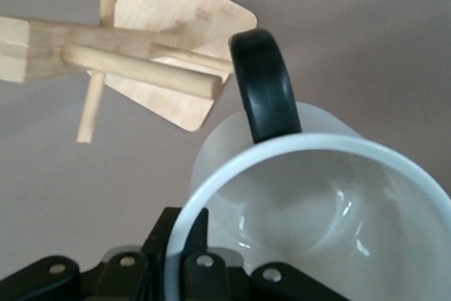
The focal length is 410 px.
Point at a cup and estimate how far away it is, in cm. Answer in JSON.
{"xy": [299, 192], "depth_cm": 18.7}
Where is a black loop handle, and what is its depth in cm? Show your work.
Location: (264, 82)
Opposite edges: (251, 30), (277, 136)
Size in pixels = √((277 − 251)² + (136 − 30)²) = 109 px
True size ≈ 3.6 cm
Depth = focal length × true size ÷ size in pixels = 410 × 3.6 ÷ 109 = 13.5 cm
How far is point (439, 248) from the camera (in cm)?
13.6
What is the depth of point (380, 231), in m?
0.17
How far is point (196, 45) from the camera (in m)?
0.48
